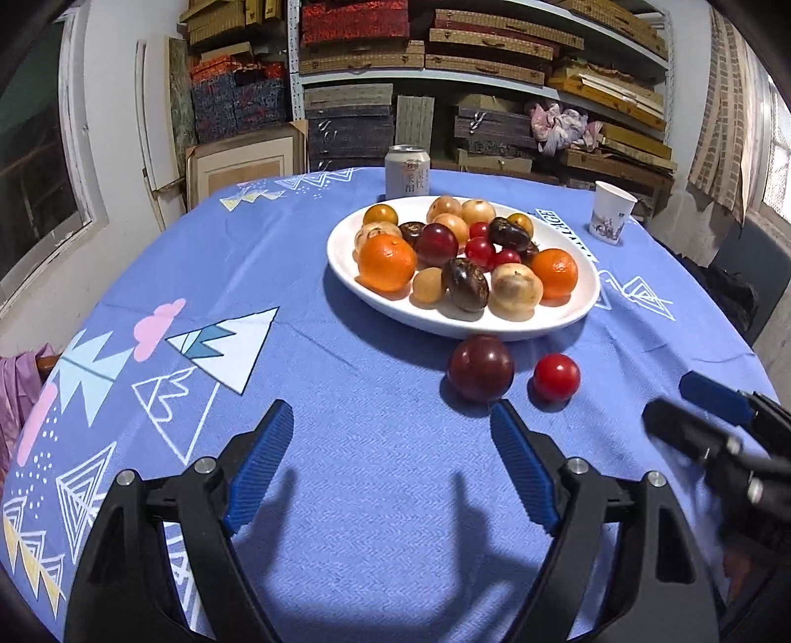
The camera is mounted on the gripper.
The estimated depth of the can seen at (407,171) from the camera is 15.0 inches.
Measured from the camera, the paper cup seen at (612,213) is 13.3 inches away.
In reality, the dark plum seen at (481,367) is 1.5 inches wide.
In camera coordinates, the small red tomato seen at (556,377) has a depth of 6.5 inches.
